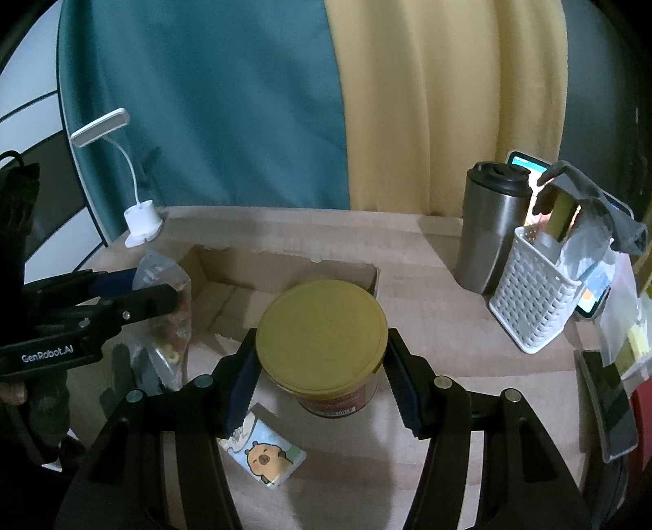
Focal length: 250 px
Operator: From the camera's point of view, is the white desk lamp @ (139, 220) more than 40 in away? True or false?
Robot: false
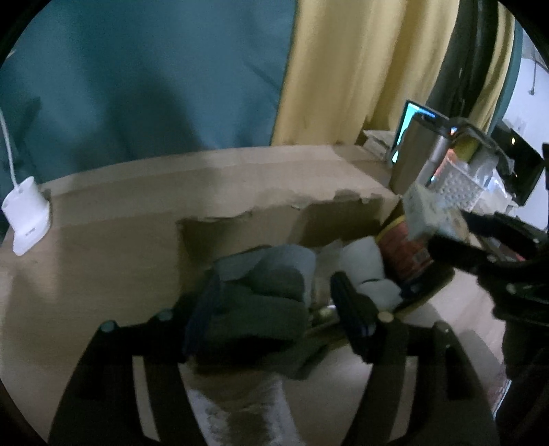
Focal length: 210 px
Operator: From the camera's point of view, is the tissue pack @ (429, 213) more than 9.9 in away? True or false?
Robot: false
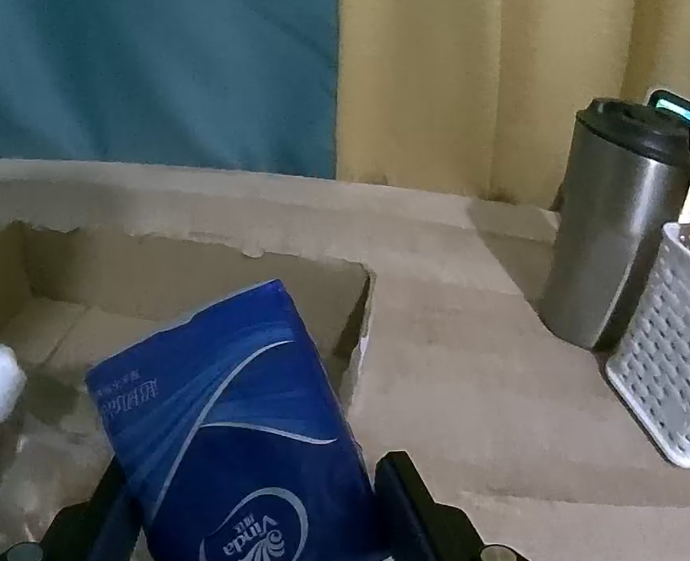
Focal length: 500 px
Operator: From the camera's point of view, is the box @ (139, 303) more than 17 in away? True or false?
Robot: false
